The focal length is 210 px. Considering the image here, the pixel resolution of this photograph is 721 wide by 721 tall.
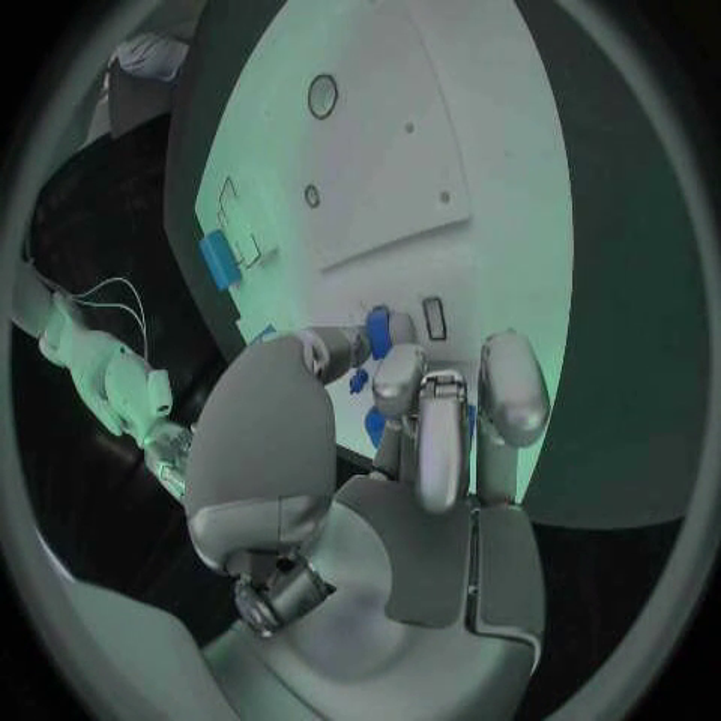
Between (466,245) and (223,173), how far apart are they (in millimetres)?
236

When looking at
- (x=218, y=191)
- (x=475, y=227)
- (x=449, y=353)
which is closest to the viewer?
(x=475, y=227)

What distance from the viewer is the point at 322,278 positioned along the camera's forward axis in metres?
0.155

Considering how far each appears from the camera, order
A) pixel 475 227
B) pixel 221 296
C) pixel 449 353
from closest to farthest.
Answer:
pixel 475 227 < pixel 449 353 < pixel 221 296

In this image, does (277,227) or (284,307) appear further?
(284,307)

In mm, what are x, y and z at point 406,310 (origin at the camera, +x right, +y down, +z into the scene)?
(27, -25, 125)

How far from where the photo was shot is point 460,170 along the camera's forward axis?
72mm

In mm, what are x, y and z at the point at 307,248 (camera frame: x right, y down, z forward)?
(-44, -69, 146)

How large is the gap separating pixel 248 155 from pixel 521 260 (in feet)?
0.684

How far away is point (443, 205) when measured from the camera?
0.272 feet

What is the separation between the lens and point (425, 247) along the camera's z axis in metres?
0.105

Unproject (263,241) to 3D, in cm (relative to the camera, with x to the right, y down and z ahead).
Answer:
(-8.7, -8.2, 15.3)

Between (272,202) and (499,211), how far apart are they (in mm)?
162

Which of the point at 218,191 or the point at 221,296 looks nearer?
the point at 218,191

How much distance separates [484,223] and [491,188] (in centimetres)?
1.5

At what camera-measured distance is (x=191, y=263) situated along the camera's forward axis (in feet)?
1.042

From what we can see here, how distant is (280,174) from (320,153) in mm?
44

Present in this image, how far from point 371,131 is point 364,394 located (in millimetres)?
183

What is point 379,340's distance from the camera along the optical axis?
126 mm

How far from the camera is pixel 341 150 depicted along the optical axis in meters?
0.091

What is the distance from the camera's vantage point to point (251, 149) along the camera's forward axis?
119 mm

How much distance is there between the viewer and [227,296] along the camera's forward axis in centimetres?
28.7

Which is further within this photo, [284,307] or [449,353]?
[284,307]
